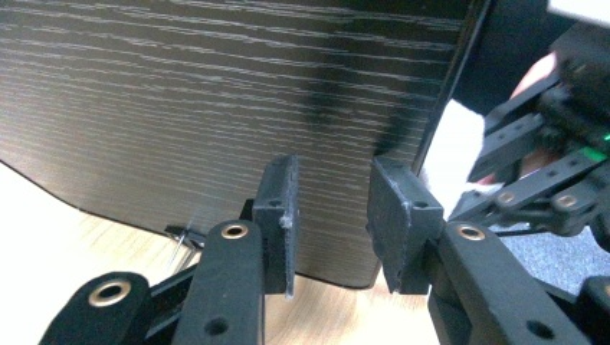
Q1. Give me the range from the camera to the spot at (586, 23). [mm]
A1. About 126 mm

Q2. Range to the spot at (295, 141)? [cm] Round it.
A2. About 12 cm

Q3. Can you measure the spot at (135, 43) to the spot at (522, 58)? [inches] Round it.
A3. About 47 in

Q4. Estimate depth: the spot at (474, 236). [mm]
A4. About 70 mm

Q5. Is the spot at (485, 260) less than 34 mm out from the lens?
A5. Nope

